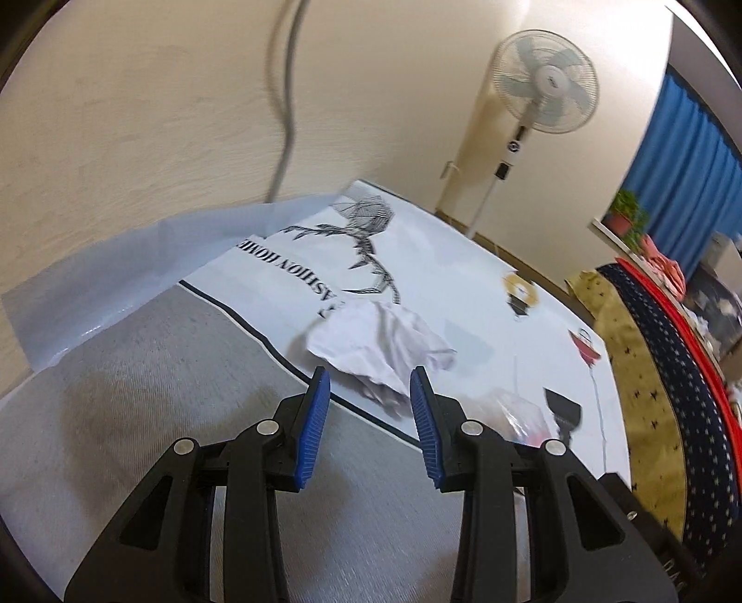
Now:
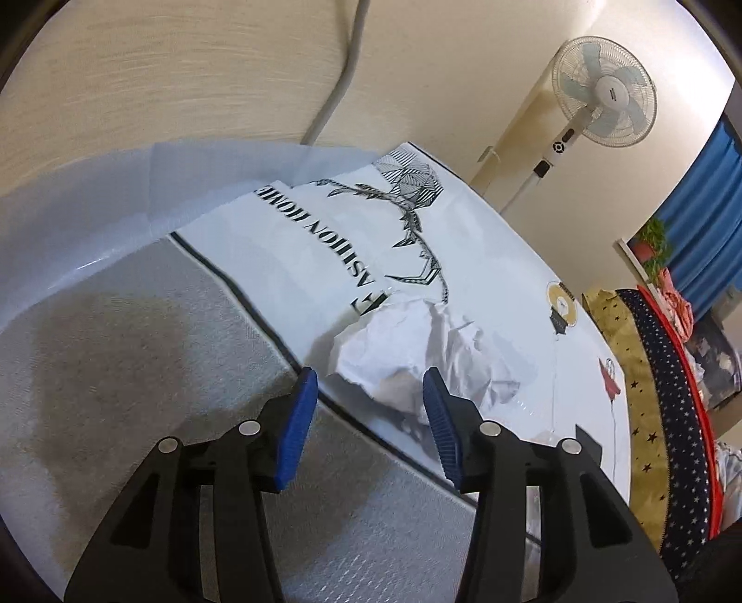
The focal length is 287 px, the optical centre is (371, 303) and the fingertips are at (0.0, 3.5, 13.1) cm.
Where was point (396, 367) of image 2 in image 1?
[352, 347]
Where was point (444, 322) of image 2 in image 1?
[387, 314]
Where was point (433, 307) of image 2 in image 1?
[379, 304]
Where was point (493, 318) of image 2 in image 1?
[445, 310]
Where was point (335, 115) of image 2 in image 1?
[288, 174]
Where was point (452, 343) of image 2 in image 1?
[395, 328]
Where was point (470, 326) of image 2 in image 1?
[409, 313]
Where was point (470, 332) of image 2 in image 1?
[408, 317]
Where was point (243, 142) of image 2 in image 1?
[221, 210]
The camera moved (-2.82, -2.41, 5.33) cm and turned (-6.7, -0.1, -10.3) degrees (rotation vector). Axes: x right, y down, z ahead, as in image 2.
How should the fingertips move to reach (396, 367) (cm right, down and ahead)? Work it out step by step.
In image 1: (352, 347)
Lens distortion: small
With the camera's turn undone = (352, 347) rotated by (6.7, 0.1, 10.3) degrees = (348, 309)
Parallax in y = 309 − 367 = -58 px
Pixels from centre = 309 − 303 = 6 px
Depth = (focal length × move down − pixels from centre × move ahead) ÷ parallax = (287 × (-2.41) − 6 × 5.33) ÷ (-58) = (-691.67 − 31.98) ÷ (-58) = -723.65 ÷ (-58) = 12.5 cm
Right of the camera = (x − centre x) × depth ÷ focal length = (396 − 371) × 12.5 ÷ 287 = 1.1 cm
Down from the camera = (y − centre y) × depth ÷ focal length = (367 − 303) × 12.5 ÷ 287 = 2.8 cm
Offset = (right, down, depth) − fingertips = (1.1, 2.8, 12.5) − (0.0, 3.5, 13.1) = (1.1, -0.7, -0.6) cm
Between the fingers? yes
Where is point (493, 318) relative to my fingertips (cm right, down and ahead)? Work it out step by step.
In image 1: (445, 310)
Lens distortion: too large to triangulate
Depth by eye ≈ 22.7 cm
Right of the camera ≈ 10.3 cm
Down from the camera ≈ 1.3 cm
Offset = (right, down, depth) − fingertips = (10.3, 1.3, 22.7) − (0.0, 3.5, 13.1) = (10.3, -2.2, 9.6) cm
Between the fingers? no
